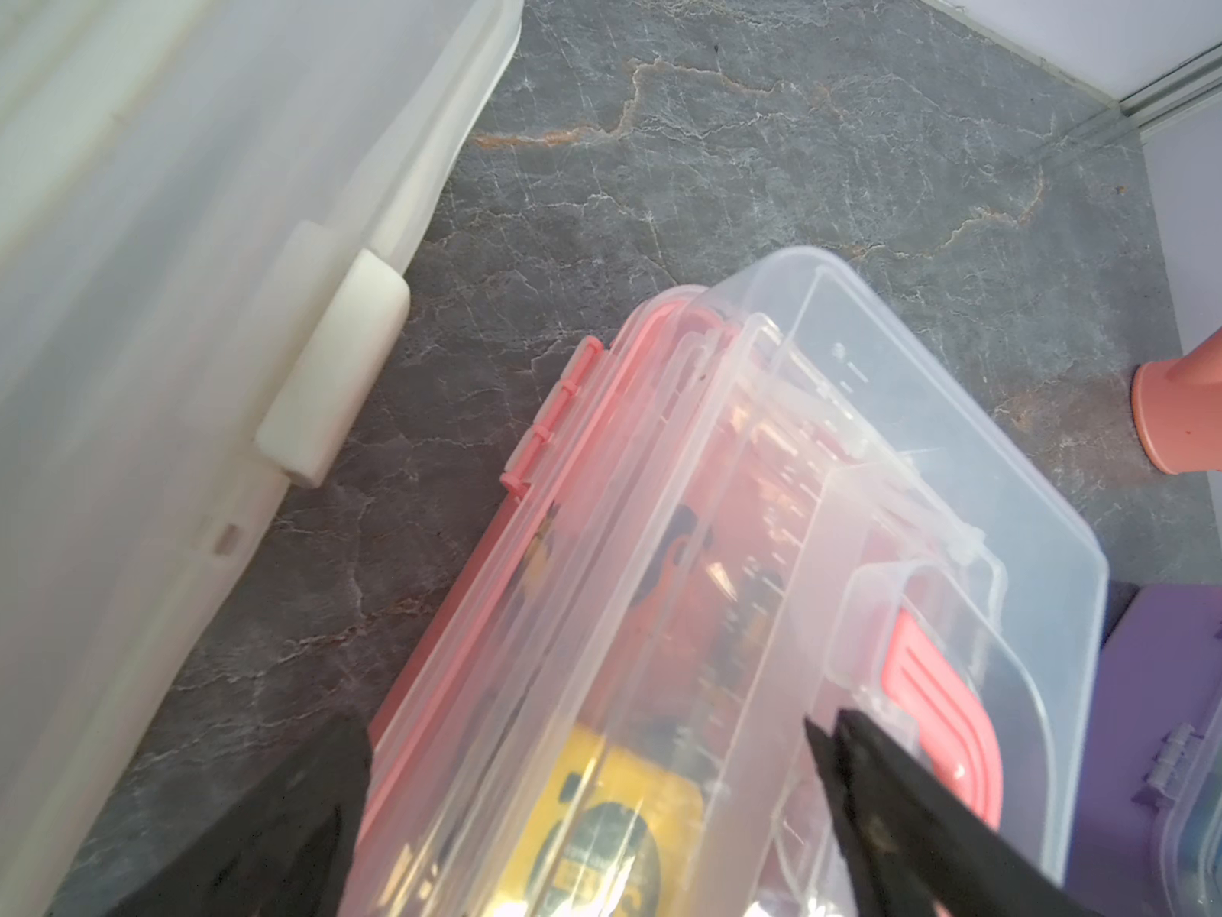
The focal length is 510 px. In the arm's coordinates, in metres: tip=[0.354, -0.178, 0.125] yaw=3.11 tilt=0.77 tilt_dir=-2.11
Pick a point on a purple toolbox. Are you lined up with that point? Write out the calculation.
Purple toolbox: at (1183, 842)
Going straight down, the gripper lands at: (458, 650)
Offset right in the picture ≈ 0.330 m
Offset up in the picture ≈ -0.093 m
Picture right, in the arm's axes = (cos(yaw), sin(yaw)) = (cos(3.11), sin(3.11)) = (-1.000, 0.032)
Picture up, in the arm's axes = (-sin(yaw), cos(yaw)) = (-0.032, -1.000)
Move = offset right × picture right + offset up × picture up = 0.330 × (-1.000, 0.032) + (-0.093) × (-0.032, -1.000) = (-0.327, 0.104) m
Goal = tip + move = (0.354, -0.178) + (-0.327, 0.104) = (0.027, -0.074) m
Distance to move = √((-0.327)² + 0.104²) = 0.343 m
Lined up (within 0.02 m)? 0.343 ≥ 0.02, so no
